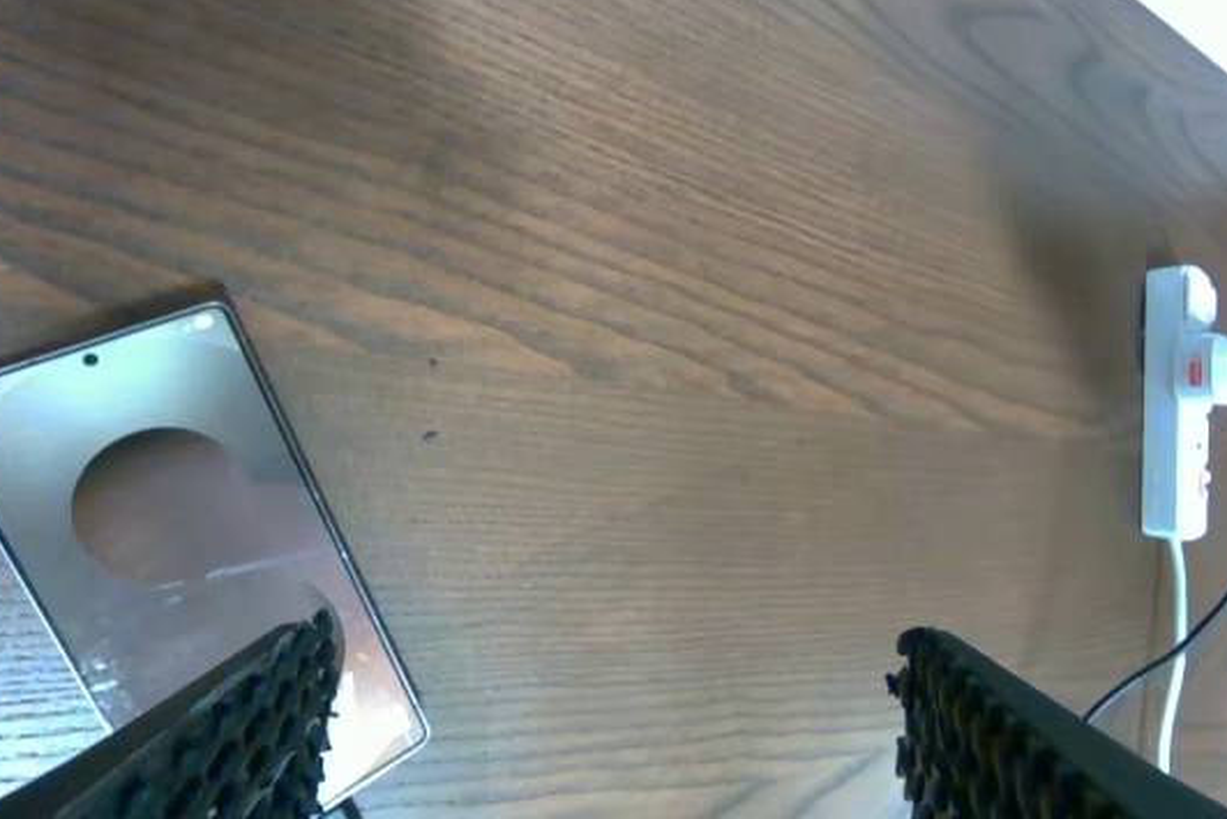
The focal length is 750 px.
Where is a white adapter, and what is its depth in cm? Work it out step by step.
Pixel: (1200, 377)
Endpoints: (1198, 538), (1202, 271)
Span in the image = √((1202 − 1198)² + (538 − 271)²) = 267 px
Real span ≈ 20.6 cm
Depth = focal length × real span ÷ span in the image = 750 × 20.6 ÷ 267 = 57.9 cm
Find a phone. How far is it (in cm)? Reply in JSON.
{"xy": [118, 441], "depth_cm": 21.2}
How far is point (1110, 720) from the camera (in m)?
0.54
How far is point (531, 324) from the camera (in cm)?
29.5
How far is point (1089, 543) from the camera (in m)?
0.53
